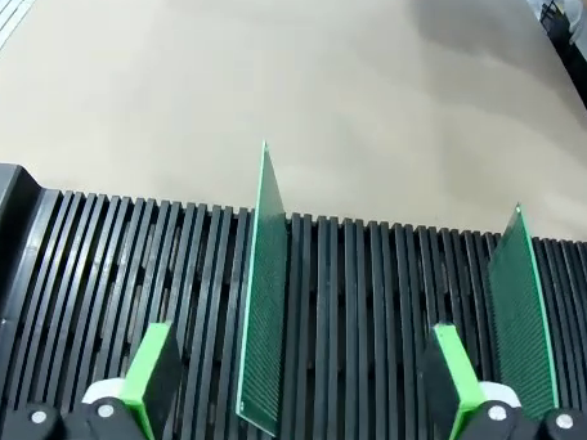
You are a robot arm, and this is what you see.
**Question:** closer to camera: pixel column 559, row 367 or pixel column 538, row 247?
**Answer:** pixel column 559, row 367

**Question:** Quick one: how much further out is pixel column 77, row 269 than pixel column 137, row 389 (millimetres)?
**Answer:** around 141 millimetres

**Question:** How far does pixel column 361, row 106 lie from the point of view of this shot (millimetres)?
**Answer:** around 362 millimetres

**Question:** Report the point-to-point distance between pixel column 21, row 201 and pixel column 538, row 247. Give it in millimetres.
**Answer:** around 334 millimetres

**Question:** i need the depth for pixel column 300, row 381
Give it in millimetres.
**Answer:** around 227 millimetres

